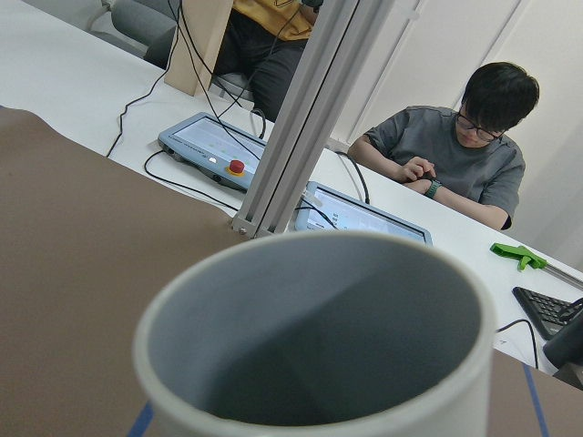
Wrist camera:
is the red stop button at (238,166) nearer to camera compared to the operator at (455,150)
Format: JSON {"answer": true}
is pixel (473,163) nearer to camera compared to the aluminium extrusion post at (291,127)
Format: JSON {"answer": false}
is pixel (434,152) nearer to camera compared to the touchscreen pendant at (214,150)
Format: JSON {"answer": false}
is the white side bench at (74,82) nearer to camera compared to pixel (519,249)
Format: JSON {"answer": true}
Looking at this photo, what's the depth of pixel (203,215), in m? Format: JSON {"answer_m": 0.554}
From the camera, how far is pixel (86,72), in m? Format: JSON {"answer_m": 1.021}
